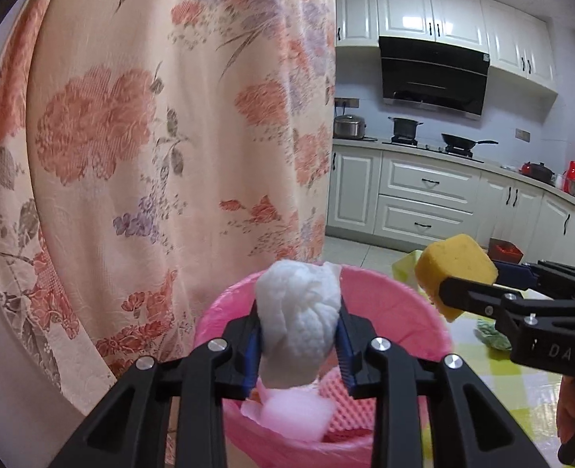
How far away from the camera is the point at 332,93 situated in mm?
556

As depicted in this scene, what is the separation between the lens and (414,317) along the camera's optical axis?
23.5cm

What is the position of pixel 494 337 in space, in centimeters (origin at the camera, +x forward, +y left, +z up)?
(22.4, -28.2, -14.1)

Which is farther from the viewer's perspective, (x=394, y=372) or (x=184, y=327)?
(x=184, y=327)

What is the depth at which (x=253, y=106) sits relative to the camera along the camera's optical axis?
29.7 cm

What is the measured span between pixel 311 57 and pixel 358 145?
1336 millimetres

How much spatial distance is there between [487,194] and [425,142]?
0.784 m

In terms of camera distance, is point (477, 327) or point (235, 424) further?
point (477, 327)

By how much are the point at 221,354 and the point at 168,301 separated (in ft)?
0.596

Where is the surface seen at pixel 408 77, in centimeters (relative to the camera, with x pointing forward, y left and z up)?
(153.1, -96.9, 128.9)

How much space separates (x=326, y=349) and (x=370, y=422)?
0.197 metres

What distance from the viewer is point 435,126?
1.729 meters

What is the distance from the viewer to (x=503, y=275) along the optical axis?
0.134 m

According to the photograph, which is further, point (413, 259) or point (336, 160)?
point (336, 160)

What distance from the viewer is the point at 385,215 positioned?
1728 mm

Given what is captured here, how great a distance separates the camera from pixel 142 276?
0.192 metres

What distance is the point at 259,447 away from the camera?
0.387ft

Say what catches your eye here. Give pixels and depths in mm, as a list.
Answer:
- floral curtain (160, 156): 208 mm
- white crumpled wad (298, 327): 95 mm
- green scrap (491, 335): 232 mm
- open pink-lined trash bin (383, 295): 280 mm
